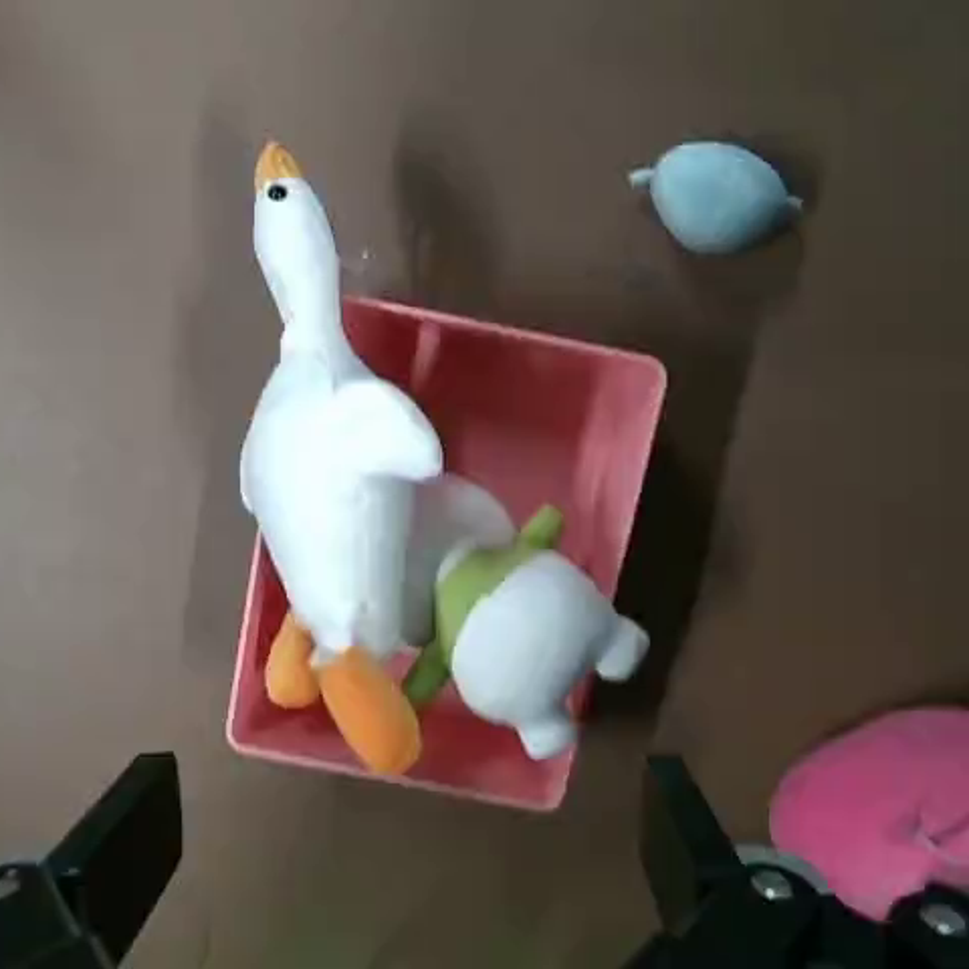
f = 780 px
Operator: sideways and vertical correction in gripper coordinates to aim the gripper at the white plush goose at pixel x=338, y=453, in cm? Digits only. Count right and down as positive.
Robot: -5.9, -4.1
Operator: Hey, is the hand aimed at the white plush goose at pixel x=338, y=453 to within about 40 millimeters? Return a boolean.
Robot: False
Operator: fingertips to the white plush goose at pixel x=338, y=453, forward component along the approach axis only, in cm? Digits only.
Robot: 28.2
